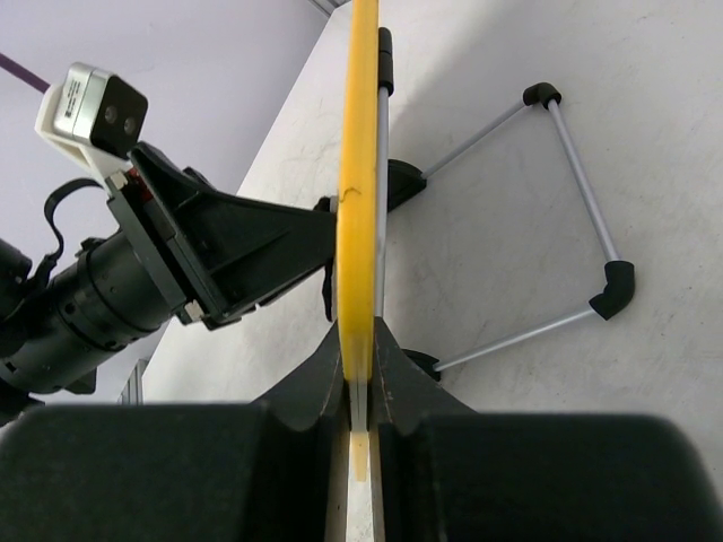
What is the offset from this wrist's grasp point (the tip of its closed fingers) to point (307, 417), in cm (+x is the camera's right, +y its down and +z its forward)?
(-0.7, 0.4, -8.1)

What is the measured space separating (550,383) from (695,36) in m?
0.175

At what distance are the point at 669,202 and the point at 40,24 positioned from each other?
75.9 centimetres

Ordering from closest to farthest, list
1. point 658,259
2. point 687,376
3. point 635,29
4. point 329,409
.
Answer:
point 329,409 < point 687,376 < point 658,259 < point 635,29

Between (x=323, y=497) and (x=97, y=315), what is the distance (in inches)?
8.69

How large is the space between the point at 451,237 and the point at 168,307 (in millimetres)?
173

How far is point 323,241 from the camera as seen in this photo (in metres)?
0.231

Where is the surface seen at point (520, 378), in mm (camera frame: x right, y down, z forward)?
(74, 48, 207)

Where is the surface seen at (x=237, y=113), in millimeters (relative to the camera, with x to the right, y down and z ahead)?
(-209, -275, 736)

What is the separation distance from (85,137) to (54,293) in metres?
0.084

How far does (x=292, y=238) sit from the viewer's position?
228mm

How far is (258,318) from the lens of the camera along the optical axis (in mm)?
466

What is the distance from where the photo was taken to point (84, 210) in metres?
0.679

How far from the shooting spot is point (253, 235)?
22.5cm

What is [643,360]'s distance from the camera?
169mm

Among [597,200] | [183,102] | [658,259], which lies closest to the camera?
[658,259]

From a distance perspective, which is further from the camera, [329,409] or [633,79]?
[633,79]

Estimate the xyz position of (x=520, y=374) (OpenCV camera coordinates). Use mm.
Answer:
(74, 46, 208)

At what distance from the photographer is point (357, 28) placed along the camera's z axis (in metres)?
0.102

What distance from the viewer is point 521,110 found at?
0.904 feet

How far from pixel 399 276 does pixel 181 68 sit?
578 mm

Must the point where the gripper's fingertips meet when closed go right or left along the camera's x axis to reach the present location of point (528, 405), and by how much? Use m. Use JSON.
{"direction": "right", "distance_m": 0.076}

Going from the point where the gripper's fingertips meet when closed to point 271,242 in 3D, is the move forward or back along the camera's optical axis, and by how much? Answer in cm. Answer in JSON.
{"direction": "forward", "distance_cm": 7.7}

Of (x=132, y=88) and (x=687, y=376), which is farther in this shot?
(x=132, y=88)

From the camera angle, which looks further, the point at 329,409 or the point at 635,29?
the point at 635,29

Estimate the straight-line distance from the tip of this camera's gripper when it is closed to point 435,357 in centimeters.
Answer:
11.6

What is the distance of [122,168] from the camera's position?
24.8cm
